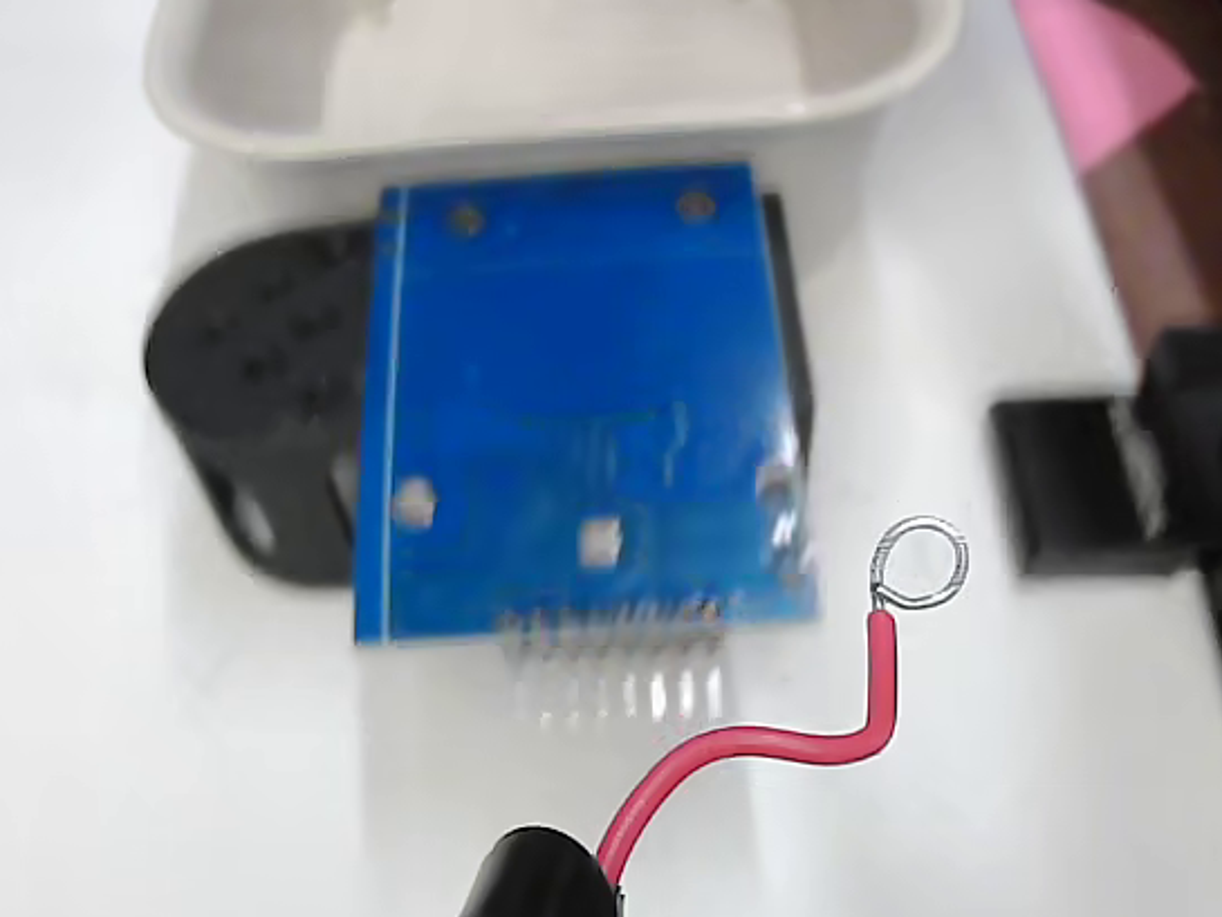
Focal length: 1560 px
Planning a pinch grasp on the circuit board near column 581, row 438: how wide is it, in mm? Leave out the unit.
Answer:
89
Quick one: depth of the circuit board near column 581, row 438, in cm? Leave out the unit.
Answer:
30.1
